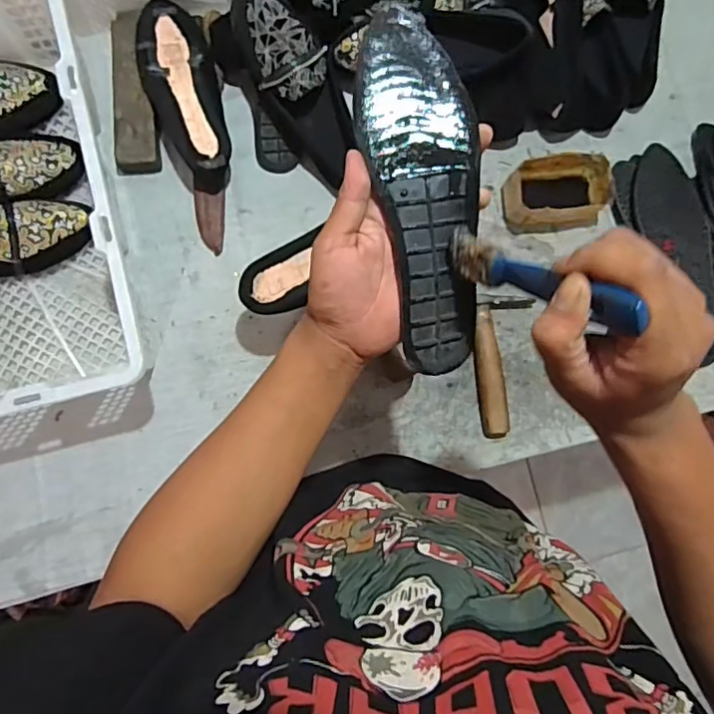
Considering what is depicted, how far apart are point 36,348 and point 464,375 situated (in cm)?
54.5

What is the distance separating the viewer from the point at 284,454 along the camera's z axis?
409 millimetres

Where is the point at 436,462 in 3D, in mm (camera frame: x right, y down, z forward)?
(103, 137, 748)

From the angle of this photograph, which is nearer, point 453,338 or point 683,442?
point 683,442

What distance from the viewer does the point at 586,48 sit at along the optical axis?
0.756 meters

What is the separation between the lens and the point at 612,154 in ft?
2.629

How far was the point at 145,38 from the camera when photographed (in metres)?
0.707

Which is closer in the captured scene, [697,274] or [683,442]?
[683,442]

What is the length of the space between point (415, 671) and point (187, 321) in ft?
1.819

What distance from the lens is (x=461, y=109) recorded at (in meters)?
0.381

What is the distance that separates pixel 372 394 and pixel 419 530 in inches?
14.60

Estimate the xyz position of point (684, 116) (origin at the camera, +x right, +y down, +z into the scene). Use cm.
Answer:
(46.3, -34.1, 81.5)

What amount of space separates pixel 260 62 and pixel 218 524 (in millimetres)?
540

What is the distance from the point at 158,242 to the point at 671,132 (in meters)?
0.721

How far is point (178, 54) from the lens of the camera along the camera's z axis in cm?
70.2

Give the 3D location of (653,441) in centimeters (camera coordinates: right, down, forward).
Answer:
(17.2, 4.9, 33.3)

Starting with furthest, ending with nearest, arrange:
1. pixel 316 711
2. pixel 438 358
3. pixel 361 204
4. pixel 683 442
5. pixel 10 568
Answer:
pixel 10 568, pixel 438 358, pixel 361 204, pixel 683 442, pixel 316 711

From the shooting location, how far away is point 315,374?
16.20 inches

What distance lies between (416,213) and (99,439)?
53.5 centimetres

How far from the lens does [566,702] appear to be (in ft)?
0.811

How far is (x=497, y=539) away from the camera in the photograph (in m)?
0.393

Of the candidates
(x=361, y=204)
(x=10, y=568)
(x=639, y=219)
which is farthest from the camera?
(x=639, y=219)
